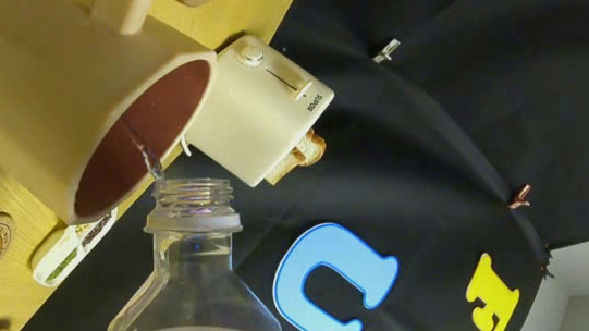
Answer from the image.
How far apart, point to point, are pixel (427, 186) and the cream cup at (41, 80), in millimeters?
1076 millimeters
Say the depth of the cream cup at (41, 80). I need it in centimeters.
7.9 centimeters
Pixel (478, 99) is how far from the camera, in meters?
1.032 meters
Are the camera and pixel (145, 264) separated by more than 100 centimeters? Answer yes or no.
no
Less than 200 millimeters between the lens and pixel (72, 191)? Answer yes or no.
yes
